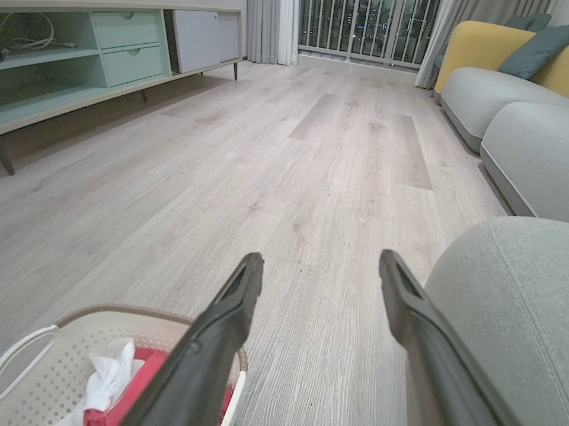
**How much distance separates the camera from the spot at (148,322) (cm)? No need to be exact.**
49 centimetres

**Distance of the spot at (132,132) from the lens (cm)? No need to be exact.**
151 centimetres

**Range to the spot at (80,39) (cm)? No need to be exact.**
127 centimetres

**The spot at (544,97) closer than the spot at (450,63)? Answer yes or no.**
yes

